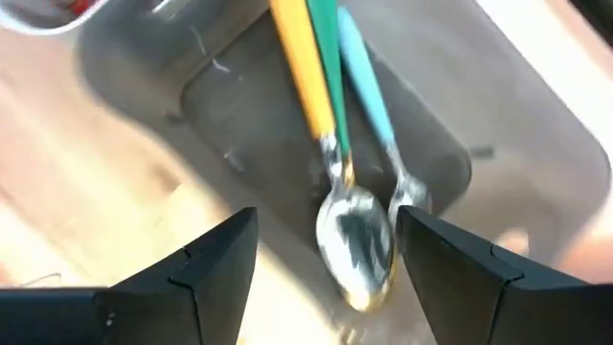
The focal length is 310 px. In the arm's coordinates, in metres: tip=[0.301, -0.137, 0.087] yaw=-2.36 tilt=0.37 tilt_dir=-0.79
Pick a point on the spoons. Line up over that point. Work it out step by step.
Spoons: pixel (350, 225)
Spot straight below the gripper: (323, 203)
Offset right in the image ≈ 0.015 m
Offset up in the image ≈ -0.012 m
Image right, in the arm's axes = (cos(yaw), sin(yaw)) = (cos(-2.36), sin(-2.36)) = (-0.710, -0.704)
Image up, in the arm's axes = (-sin(yaw), cos(yaw)) = (0.704, -0.710)
Move = offset right · image right + offset up · image up = 0.015 · (-0.710, -0.704) + (-0.012) · (0.704, -0.710) = (-0.019, -0.002) m
Target = tip + move = (0.301, -0.137) + (-0.019, -0.002) = (0.282, -0.139) m
Length of the move = √((-0.019)² + (-0.002)²) = 0.019 m
Lined up before the move (within 0.02 m)? 0.019 < 0.02, so yes
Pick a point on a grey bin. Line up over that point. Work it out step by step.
Grey bin: pixel (479, 115)
Spot straight below the gripper: (323, 203)
Offset right in the image ≈ 0.105 m
Offset up in the image ≈ 0.056 m
Image right, in the arm's axes = (cos(yaw), sin(yaw)) = (cos(-2.36), sin(-2.36)) = (-0.710, -0.704)
Image up, in the arm's axes = (-sin(yaw), cos(yaw)) = (0.704, -0.710)
Move = offset right · image right + offset up · image up = 0.105 · (-0.710, -0.704) + 0.056 · (0.704, -0.710) = (-0.035, -0.114) m
Target = tip + move = (0.301, -0.137) + (-0.035, -0.114) = (0.266, -0.251) m
Length of the move = √((-0.035)² + (-0.114)²) = 0.119 m
Lined up before the move (within 0.02 m)? 0.119 ≥ 0.02, so no
